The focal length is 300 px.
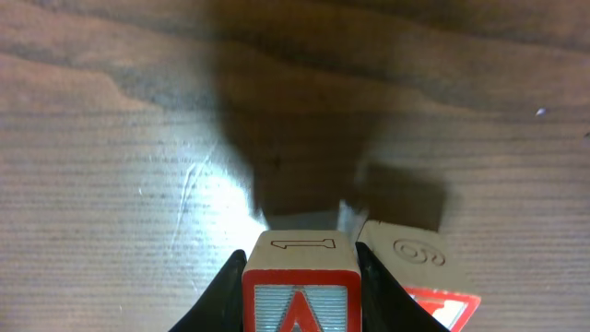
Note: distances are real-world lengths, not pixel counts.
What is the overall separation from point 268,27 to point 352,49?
0.024 meters

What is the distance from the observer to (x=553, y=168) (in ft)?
0.335

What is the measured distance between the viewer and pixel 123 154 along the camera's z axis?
0.098 metres

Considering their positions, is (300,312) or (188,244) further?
(188,244)

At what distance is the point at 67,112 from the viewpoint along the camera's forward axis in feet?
0.302

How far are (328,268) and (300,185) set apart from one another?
33mm

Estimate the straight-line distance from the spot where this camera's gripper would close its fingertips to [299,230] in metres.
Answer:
0.015

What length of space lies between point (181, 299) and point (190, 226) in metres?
0.039

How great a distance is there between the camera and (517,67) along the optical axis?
8.8cm

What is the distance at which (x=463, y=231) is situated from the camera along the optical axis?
0.113 meters

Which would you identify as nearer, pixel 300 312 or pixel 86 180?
pixel 300 312

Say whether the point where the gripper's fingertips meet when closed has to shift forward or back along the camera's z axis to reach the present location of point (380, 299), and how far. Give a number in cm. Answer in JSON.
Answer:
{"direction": "back", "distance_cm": 3.1}

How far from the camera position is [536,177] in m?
0.104

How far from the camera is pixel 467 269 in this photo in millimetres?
122

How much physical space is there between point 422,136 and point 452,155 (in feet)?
0.043

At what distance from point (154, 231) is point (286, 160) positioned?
5.8 cm

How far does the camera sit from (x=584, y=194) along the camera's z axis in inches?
4.20

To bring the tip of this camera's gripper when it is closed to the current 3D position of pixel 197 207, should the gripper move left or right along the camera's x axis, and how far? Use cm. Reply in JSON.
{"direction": "left", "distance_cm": 3.4}

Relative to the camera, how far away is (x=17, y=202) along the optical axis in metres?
0.106

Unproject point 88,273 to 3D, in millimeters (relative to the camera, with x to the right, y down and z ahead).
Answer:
(-83, 44, 121)

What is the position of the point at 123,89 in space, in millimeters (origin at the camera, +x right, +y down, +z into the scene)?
(-51, -22, 89)

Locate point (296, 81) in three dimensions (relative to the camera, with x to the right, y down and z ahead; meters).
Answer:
(0.001, -0.025, 0.089)

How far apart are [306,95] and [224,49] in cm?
2.7

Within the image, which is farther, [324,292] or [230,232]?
[230,232]

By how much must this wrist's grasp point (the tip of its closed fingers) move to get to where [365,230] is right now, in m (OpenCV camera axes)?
(0.027, -0.011, 0.014)
